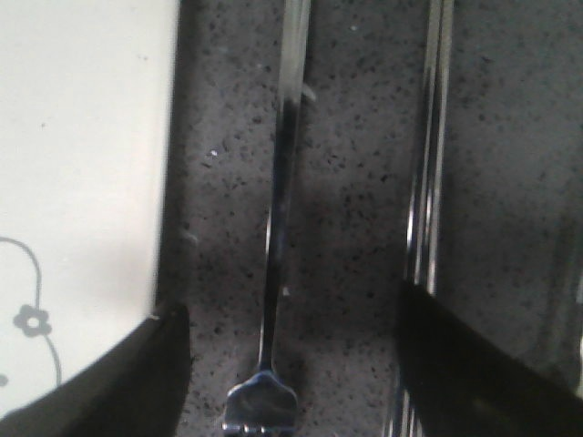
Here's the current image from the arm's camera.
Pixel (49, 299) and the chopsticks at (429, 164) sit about 5 inches from each other.
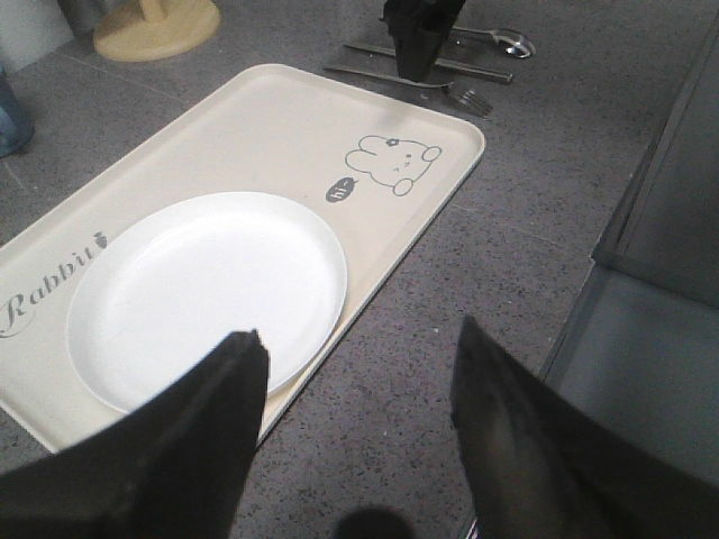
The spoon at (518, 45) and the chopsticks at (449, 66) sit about 3 inches from each other.
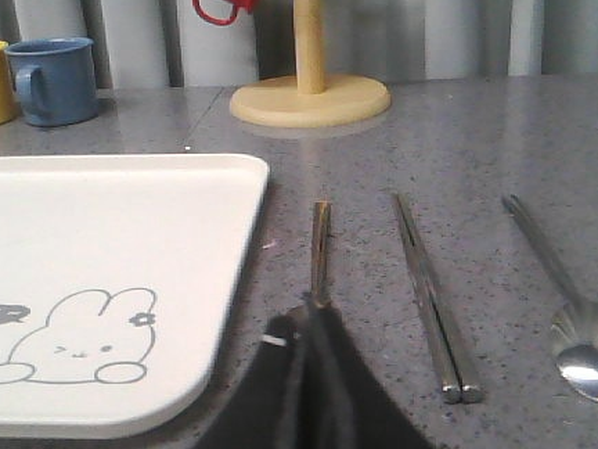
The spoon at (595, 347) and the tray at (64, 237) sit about 11 inches from each other.
